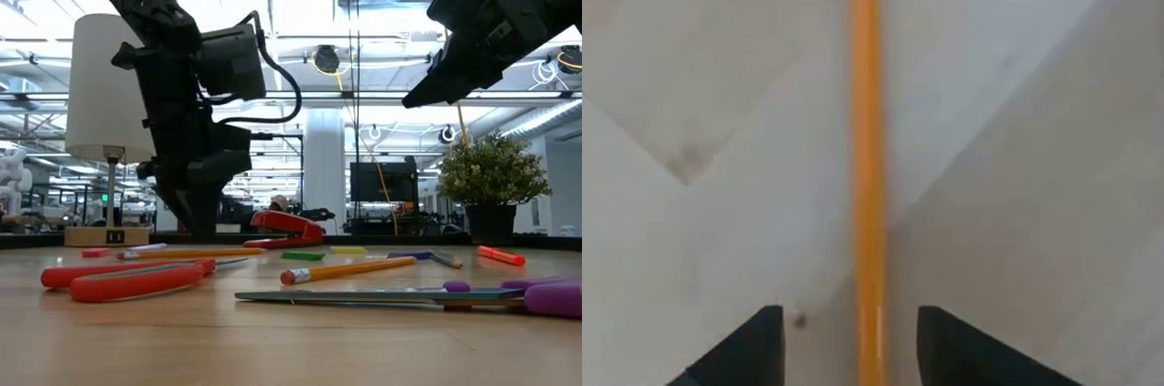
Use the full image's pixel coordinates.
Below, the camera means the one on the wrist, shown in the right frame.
Operator: What side-to-side motion aligns the claw with the orange pencil at <866, 190>?
Robot: right by 0.4 centimetres
Operator: Would the gripper still be short of the orange pencil at <866, 190> after advancing 1 centimetre in the direction it points?
Robot: yes
